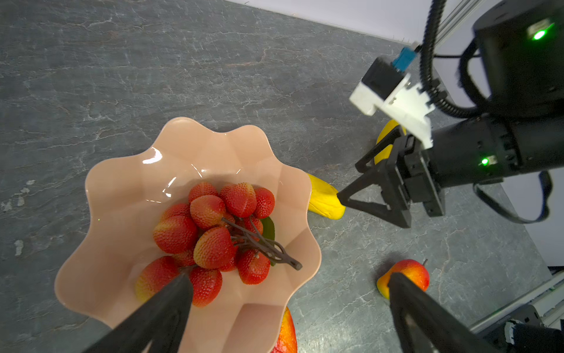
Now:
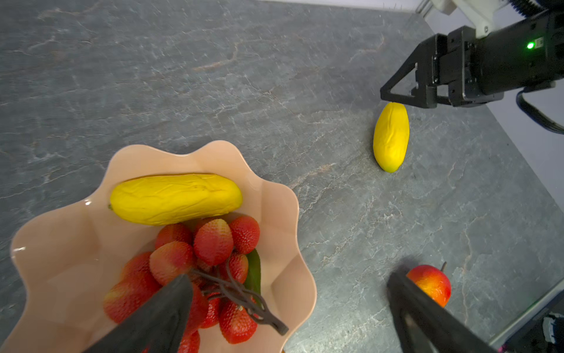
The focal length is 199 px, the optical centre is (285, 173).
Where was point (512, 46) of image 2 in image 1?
moved
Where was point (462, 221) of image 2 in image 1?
[444, 231]
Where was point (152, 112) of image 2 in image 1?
[189, 95]
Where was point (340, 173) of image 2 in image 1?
[344, 173]
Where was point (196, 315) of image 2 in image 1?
[226, 252]
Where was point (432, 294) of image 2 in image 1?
[413, 280]
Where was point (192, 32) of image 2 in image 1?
[228, 33]
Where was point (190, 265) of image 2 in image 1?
[222, 214]
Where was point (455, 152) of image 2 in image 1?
hidden
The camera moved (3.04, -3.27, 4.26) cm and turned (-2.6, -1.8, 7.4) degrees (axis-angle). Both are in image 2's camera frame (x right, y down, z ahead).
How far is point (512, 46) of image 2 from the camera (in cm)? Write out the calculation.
Match in image 1: it moved, so can't triangulate
Depth by eye ≈ 17.5 cm
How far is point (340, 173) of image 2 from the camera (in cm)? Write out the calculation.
Match in image 1: (344, 173)
Lens distortion: small
Without the rotation = (344, 173) rotated by (2.6, 1.8, -7.4) degrees = (350, 156)
Shift in y = 156 − 173 = -17 px
Pixels from centre = 156 − 173 = -17 px
Depth = (focal length × move down − pixels from centre × move ahead) / shift = (199 × (-3.27) − (-17) × 4.26) / (-17) = (-650.73 − (-72.42)) / (-17) = -578.31 / (-17) = 34.0 cm
